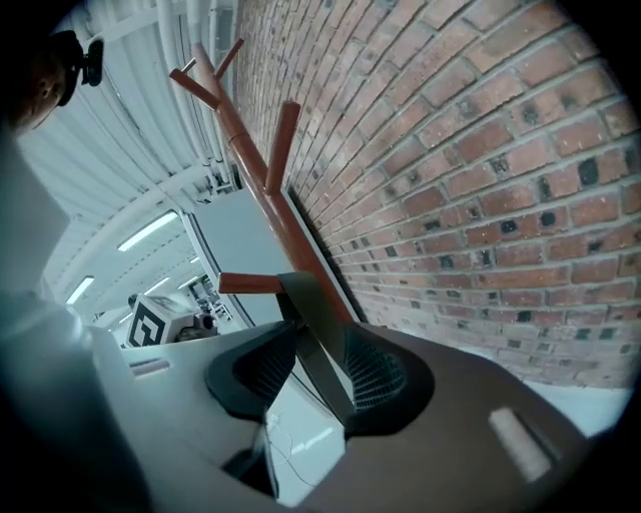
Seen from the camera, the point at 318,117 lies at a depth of 41.3 cm.
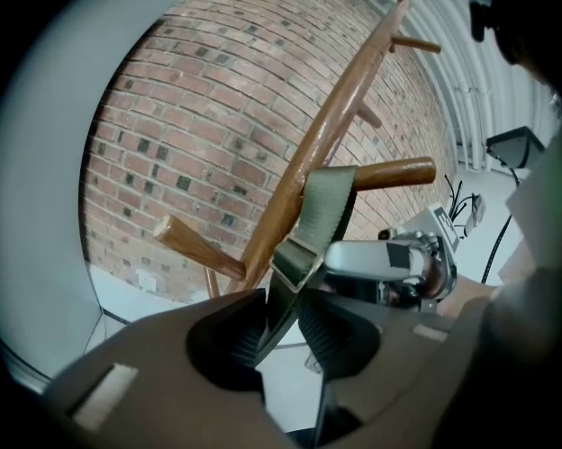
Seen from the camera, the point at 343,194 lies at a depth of 9.2 cm.
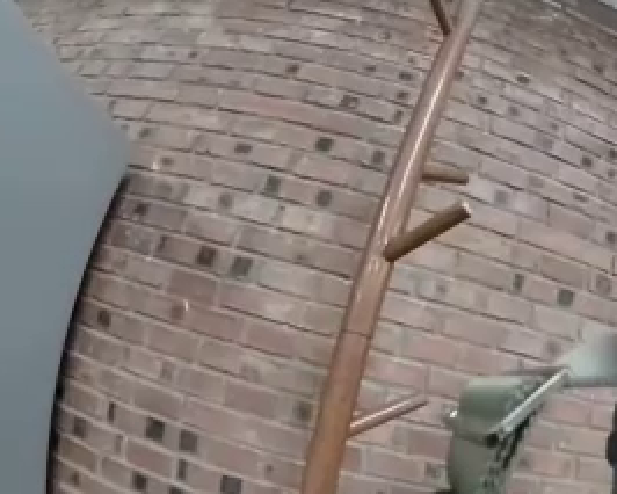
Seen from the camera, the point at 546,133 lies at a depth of 70.1 cm.
